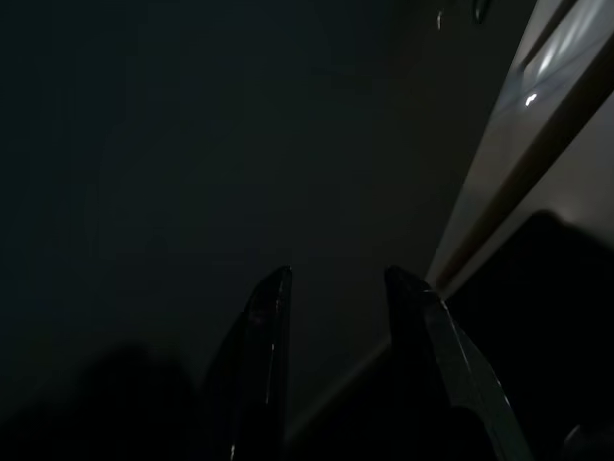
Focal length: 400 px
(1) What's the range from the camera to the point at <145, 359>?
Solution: 26.0 cm
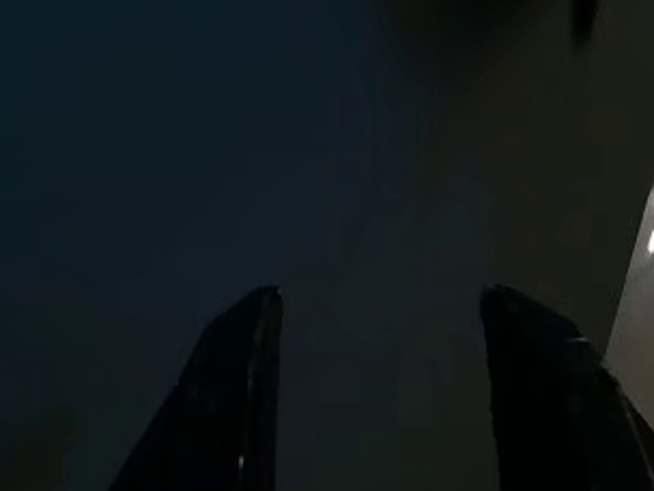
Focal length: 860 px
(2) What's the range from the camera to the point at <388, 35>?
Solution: 20.0 cm
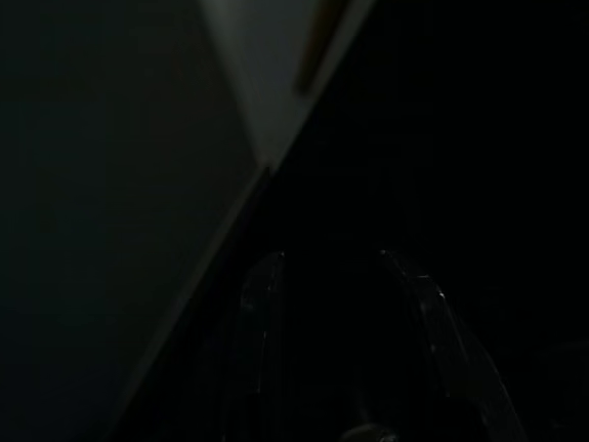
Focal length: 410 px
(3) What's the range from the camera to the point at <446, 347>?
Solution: 8.6 cm
